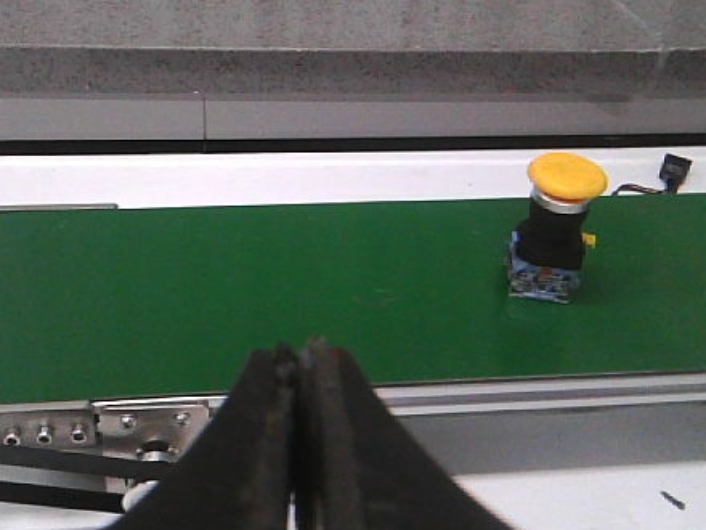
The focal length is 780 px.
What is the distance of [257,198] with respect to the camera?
60.6 centimetres

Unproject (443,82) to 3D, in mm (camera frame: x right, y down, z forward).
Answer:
(73, -148, 638)

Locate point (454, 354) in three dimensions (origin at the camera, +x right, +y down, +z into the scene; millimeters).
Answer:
(50, 44, 399)

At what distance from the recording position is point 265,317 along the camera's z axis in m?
0.407

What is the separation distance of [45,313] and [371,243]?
185 millimetres

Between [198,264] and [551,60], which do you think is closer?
[198,264]

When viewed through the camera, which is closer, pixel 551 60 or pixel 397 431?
pixel 397 431

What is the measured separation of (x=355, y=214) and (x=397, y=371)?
0.426ft

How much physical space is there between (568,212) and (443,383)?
4.15 inches

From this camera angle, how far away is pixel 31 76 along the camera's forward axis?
57.9cm

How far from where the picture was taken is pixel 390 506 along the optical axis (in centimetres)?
7.6

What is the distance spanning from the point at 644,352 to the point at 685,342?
2.6cm

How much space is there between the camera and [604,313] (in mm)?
432

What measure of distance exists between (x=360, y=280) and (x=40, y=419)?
179 mm

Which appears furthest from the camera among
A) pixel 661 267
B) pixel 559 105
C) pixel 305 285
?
pixel 559 105

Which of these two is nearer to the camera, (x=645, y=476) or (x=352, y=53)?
(x=645, y=476)

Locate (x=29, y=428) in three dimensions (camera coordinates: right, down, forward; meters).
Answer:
(-0.144, 0.072, 0.347)

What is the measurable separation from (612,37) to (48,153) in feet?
1.564

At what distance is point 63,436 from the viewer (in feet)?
1.155

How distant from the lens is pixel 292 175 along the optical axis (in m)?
0.636

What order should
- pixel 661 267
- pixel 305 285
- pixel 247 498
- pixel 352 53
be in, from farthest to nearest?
1. pixel 352 53
2. pixel 661 267
3. pixel 305 285
4. pixel 247 498

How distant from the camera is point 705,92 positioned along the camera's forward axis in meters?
0.691

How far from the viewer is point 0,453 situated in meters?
0.334
